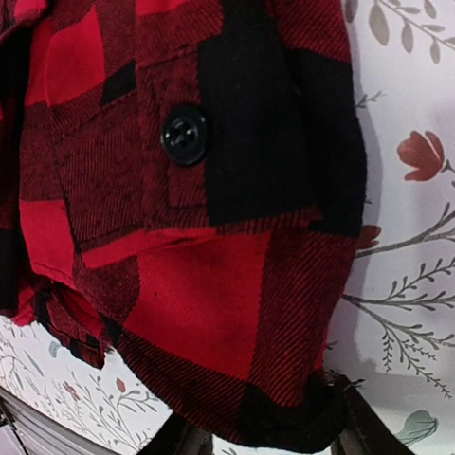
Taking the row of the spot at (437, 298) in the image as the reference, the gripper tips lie below it.
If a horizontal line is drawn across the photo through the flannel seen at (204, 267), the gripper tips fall below it.
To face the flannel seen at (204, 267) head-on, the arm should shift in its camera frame up.
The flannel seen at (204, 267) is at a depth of 7.9 cm.
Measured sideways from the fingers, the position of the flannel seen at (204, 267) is 1.7 cm left.
